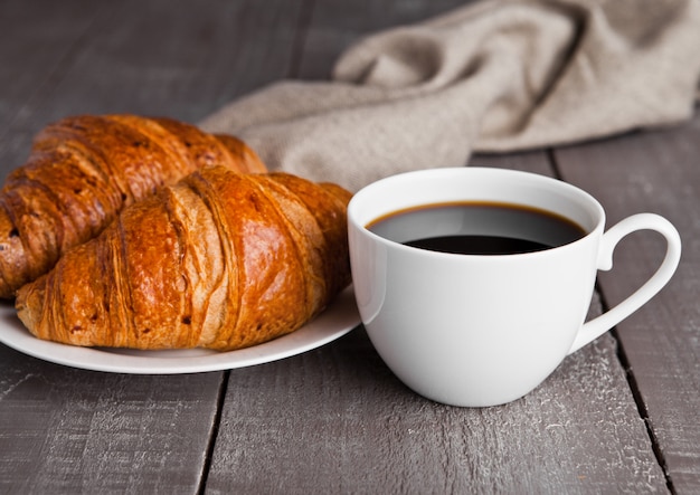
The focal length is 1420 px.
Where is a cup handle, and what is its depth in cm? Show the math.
Location: (645, 288)
Edge pixels: (570, 353), (663, 218)
Apparent span = sqrt((663 - 570)^2 + (353 - 218)^2) = 164 px
Real span ≈ 5.6 cm
Distance from the camera = focal length * real span / apparent span = 1420 * 5.6 / 164 = 48.5 cm
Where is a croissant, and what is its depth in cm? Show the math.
Location: (200, 267)
Edge pixels: (19, 314), (344, 227)
Apparent span = sqrt((344 - 19)^2 + (314 - 227)^2) = 336 px
Real span ≈ 11.8 cm
Distance from the camera = focal length * real span / apparent span = 1420 * 11.8 / 336 = 49.9 cm
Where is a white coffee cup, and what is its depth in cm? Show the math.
Location: (486, 294)
Edge pixels: (357, 298), (674, 269)
Apparent span = sqrt((674 - 357)^2 + (298 - 269)^2) = 318 px
Real span ≈ 10.6 cm
Distance from the camera = focal length * real span / apparent span = 1420 * 10.6 / 318 = 47.3 cm
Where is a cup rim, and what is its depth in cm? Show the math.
Location: (462, 172)
Edge pixels: (348, 206), (603, 210)
Apparent span = sqrt((603 - 348)^2 + (210 - 206)^2) = 255 px
Real span ≈ 8.9 cm
Distance from the camera = focal length * real span / apparent span = 1420 * 8.9 / 255 = 49.6 cm
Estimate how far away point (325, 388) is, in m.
0.50
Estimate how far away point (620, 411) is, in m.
0.50
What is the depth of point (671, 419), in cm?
49.3
